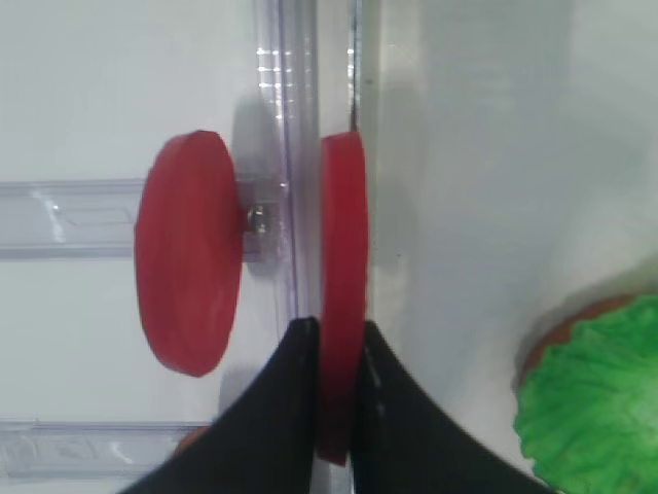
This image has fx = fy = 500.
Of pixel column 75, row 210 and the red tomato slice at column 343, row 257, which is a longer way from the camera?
Seen from the camera, of pixel column 75, row 210 and the red tomato slice at column 343, row 257 the further one is pixel column 75, row 210.
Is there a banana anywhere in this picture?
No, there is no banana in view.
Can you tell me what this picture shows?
A close view from a gripper camera shows two flat red pieces near clear plastic strips on a pale surface, with a ruffled green item off to one side and dark gripper fingers at the bottom.
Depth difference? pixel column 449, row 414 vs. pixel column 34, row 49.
Relative to pixel column 34, row 49, pixel column 449, row 414 is further back by 53 mm.
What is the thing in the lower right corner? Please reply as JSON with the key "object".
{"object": "ruffled green piece that looks like toy lettuce, with a brown edge behind it"}
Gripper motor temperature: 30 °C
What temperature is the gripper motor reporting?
30 °C
